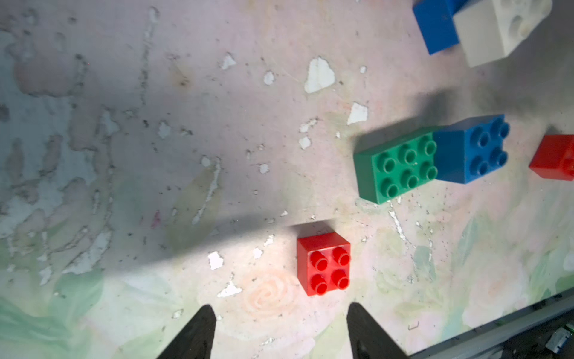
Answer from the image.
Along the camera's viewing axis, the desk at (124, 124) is 100 millimeters out.
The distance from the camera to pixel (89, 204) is 103 millimeters.
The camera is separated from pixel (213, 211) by 121 millimeters.
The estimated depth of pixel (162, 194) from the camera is 112 millimeters.
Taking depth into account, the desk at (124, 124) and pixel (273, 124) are 76 millimeters apart.
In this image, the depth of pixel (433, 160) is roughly 137 millimeters.
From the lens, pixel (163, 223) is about 115 millimeters away.
